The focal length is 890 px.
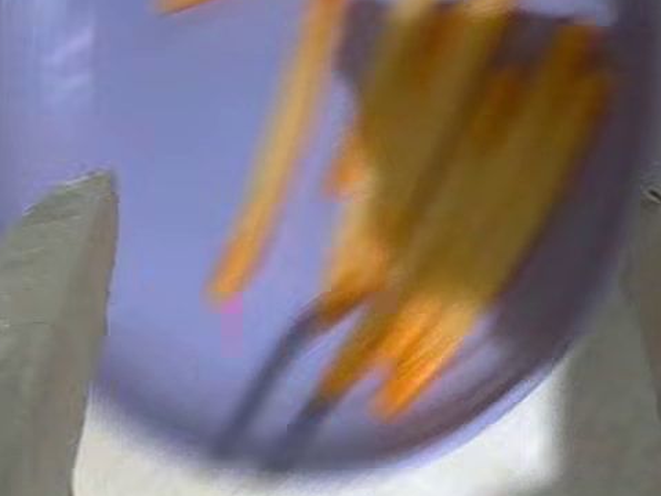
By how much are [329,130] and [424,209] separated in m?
0.031

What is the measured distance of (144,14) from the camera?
0.750 ft

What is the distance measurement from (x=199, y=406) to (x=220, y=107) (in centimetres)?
7.8

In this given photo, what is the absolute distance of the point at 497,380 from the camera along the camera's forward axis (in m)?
0.207

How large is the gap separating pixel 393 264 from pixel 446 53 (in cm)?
5.0

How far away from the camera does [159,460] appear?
9.67 inches

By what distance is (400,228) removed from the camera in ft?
0.699

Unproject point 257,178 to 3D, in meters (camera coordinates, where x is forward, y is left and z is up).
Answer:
(0.226, 0.019, 0.018)

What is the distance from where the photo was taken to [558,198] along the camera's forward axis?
0.653ft

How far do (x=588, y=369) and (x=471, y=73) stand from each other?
0.071 meters

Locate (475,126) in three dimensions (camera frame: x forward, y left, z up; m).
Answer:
(0.204, -0.033, 0.028)

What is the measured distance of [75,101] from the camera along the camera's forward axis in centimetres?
23.6

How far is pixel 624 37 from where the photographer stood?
0.191m

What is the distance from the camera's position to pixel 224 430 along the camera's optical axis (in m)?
0.228

